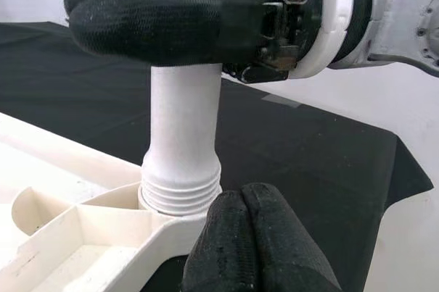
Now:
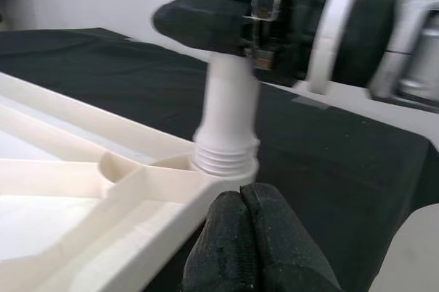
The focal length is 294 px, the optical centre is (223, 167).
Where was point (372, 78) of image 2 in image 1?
moved
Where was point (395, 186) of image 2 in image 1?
[372, 185]
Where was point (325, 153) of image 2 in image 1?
[300, 154]
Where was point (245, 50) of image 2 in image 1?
moved
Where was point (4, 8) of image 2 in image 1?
out of view
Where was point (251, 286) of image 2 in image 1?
on the gripper
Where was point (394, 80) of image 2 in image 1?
moved
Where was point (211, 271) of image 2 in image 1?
on the gripper
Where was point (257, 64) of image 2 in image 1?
moved
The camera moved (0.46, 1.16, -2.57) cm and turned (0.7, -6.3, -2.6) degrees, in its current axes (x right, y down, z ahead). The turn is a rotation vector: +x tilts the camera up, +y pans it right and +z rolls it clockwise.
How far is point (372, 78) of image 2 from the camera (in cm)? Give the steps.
Same point in image 1: it moved, so can't triangulate
Depth by eye ≈ 14.6 cm
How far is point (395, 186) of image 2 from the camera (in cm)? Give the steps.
Same point in image 1: (372, 185)
Lens distortion: small
Without the rotation = (372, 185) rotated by (-0.7, 6.3, 2.6) degrees = (414, 198)
Parallax in x = 414 − 395 = 19 px
Pixels from centre = 414 − 223 = 191 px
Depth = (focal length × move right − pixels from centre × move ahead) / parallax = (294 × 0.46 − 191 × (-2.57)) / 19 = (135.24 − (-490.87)) / 19 = 626.11 / 19 = 33.0 cm
